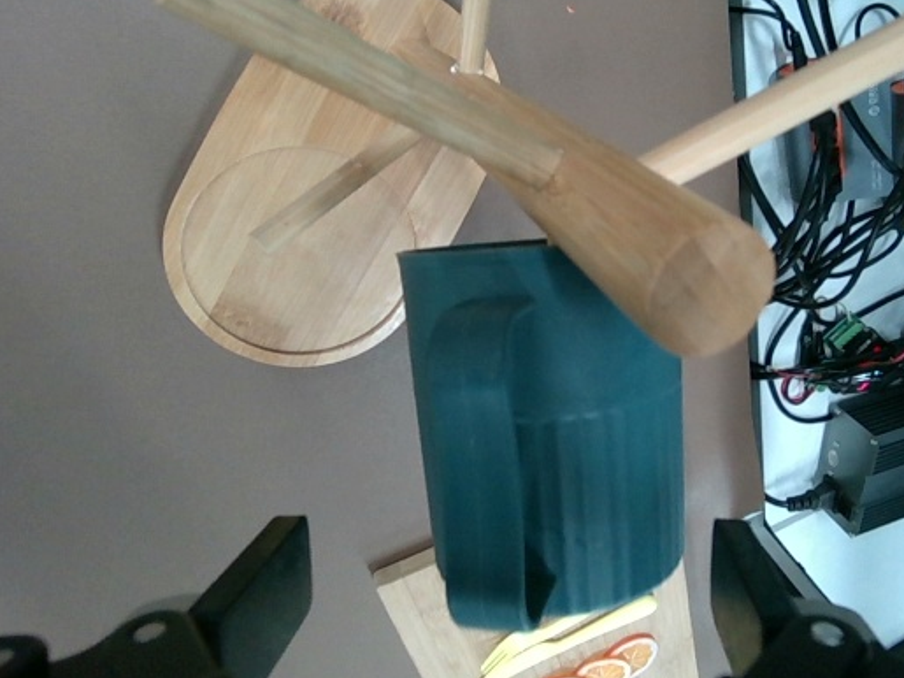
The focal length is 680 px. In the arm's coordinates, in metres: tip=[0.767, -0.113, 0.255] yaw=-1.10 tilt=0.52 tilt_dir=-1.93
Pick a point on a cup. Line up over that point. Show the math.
Cup: pixel (545, 397)
Spot straight below the gripper: (510, 558)
Gap right in the picture ≈ 0.014 m
Gap up in the picture ≈ 0.037 m
Picture right, in the arm's axes = (cos(yaw), sin(yaw)) = (cos(-1.10), sin(-1.10)) = (0.454, -0.891)
Picture up, in the arm's axes = (-sin(yaw), cos(yaw)) = (0.891, 0.454)
Move = gap right * picture right + gap up * picture up = 0.014 * (0.454, -0.891) + 0.037 * (0.891, 0.454) = (0.039, 0.004) m
Goal = tip + move = (0.767, -0.113) + (0.039, 0.004) = (0.806, -0.109) m
Distance to move = sqrt(0.039^2 + 0.004^2) = 0.039 m
Lined up already (within 0.02 m)? 0.039 >= 0.02, so no
